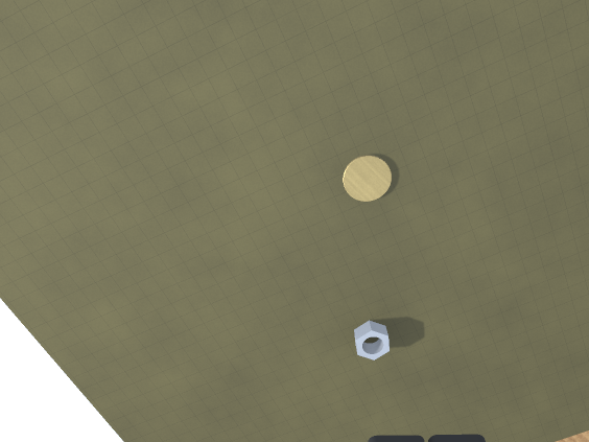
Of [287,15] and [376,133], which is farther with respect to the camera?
[376,133]

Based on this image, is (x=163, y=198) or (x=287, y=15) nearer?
(x=287, y=15)

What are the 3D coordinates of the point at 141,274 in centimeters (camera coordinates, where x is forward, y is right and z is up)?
(29.5, -8.6, -3.0)

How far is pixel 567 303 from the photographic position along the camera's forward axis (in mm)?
308

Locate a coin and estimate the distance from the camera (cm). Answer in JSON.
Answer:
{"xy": [367, 178], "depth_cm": 27.1}

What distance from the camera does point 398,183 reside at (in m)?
0.275

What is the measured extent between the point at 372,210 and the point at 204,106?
0.338 feet

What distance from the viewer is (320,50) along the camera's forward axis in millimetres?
246

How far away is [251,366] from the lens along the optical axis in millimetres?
324

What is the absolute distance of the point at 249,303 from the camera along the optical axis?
30.5 cm

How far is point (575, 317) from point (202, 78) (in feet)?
0.845

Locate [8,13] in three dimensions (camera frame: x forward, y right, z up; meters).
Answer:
(0.238, -0.128, 0.093)

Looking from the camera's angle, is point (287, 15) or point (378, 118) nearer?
point (287, 15)

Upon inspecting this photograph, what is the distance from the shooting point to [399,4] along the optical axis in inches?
9.38

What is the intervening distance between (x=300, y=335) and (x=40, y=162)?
172mm

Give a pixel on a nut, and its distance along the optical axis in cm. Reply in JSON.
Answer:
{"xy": [374, 347], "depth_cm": 31.4}

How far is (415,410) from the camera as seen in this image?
342 mm

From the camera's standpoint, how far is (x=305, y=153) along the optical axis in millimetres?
267

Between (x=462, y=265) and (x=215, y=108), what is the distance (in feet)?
0.532
